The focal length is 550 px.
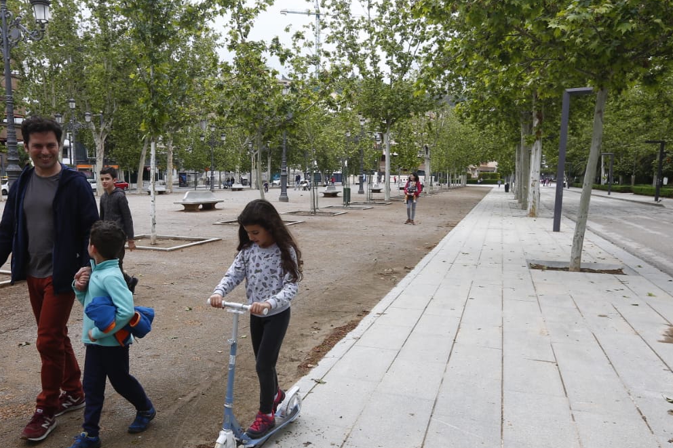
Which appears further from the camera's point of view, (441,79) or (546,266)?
(441,79)

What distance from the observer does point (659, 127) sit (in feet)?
124

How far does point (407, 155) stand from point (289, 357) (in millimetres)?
37215

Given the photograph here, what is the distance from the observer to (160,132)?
12.6 metres

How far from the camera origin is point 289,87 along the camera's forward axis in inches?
763

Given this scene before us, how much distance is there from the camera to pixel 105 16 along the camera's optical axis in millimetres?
17787

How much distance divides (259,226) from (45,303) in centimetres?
160

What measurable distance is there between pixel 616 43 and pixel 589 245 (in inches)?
258

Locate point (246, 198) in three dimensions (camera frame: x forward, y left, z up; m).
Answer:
(38.68, 6.50, 1.73)

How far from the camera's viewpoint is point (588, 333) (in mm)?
6199

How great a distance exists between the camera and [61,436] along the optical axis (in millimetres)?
3443

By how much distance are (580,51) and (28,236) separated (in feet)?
28.7

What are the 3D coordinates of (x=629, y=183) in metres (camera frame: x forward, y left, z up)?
(69.95, -34.34, 4.48)

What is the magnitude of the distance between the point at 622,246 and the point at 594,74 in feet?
21.0

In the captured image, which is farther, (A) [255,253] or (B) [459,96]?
(B) [459,96]

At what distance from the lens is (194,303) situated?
729 cm

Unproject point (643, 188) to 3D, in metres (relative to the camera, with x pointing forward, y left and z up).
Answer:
(48.55, -24.90, 2.65)

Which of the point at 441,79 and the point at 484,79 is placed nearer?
the point at 484,79

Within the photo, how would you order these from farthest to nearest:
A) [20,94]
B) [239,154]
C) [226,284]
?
[239,154] → [20,94] → [226,284]

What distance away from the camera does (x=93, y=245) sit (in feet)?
10.5

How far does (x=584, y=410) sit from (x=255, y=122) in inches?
624

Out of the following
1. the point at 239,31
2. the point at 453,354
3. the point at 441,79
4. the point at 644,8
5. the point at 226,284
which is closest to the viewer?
the point at 226,284

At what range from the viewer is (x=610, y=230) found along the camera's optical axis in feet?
63.0
